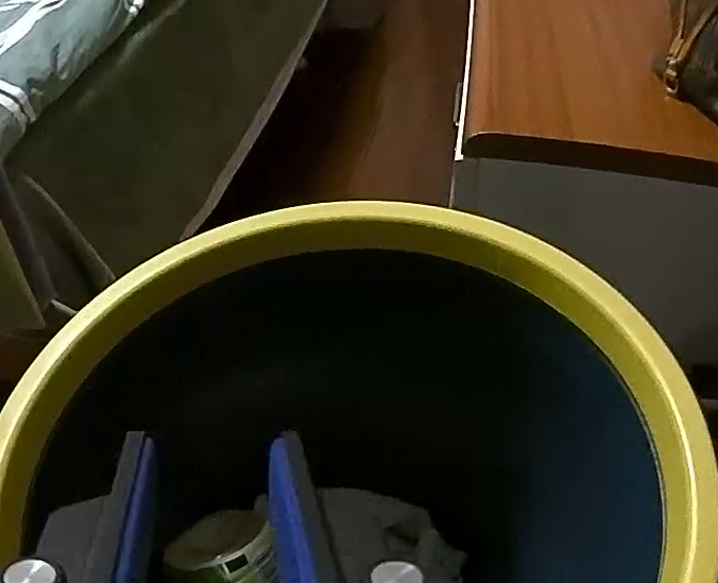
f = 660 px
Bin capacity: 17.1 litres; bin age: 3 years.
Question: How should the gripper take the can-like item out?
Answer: Grip it gently by its sides and lift it straight up, keeping clear of the rim.

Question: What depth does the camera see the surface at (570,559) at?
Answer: 0.240 m

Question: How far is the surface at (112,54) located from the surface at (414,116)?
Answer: 0.978 m

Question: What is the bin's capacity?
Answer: 17.1 litres

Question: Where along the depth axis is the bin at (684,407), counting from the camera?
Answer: 0.189 m

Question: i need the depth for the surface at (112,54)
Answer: 0.783 m

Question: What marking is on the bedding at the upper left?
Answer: The bedding has white stripes on a grey-green background.

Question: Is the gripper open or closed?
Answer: It is open.

